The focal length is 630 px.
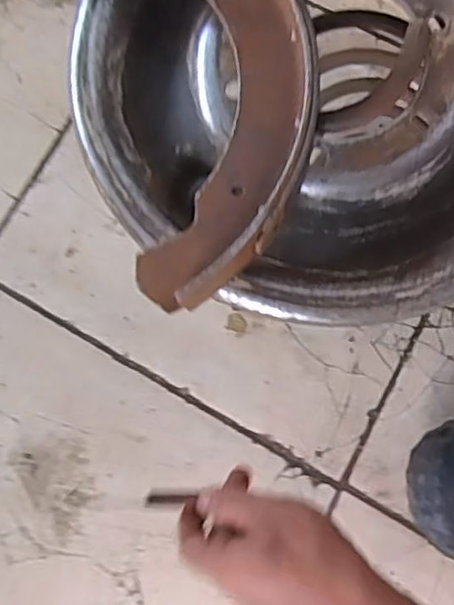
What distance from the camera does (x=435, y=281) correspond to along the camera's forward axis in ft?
0.94

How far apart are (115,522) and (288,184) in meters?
0.44

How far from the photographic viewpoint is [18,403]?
0.63 m

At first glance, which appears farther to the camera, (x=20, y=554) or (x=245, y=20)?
(x=20, y=554)

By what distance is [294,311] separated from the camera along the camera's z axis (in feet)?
0.97

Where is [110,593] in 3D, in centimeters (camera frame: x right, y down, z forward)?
(-9.4, 24.2, 61.2)

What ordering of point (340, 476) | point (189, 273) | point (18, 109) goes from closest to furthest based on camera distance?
point (189, 273) → point (340, 476) → point (18, 109)

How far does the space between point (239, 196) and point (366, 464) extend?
1.238 ft

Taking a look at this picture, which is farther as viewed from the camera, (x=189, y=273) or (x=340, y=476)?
(x=340, y=476)

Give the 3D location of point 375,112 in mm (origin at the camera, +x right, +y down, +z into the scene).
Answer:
(76, -98, 305)

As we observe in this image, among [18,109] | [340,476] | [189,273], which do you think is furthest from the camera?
[18,109]

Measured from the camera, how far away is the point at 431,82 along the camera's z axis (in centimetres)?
30.1

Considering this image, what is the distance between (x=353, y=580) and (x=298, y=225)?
20.9 centimetres

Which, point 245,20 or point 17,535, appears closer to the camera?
point 245,20

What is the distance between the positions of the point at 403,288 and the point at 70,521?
0.44 meters

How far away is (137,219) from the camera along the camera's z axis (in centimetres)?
30.9

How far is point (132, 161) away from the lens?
0.32 m

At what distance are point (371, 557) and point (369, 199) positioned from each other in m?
0.38

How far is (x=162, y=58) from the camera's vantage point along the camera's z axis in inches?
13.39

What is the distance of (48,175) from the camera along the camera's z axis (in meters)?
0.64

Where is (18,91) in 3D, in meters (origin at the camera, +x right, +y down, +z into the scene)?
(-0.210, -0.220, 0.653)

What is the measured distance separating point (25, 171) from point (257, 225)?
0.45 metres

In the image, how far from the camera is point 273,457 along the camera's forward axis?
596 millimetres
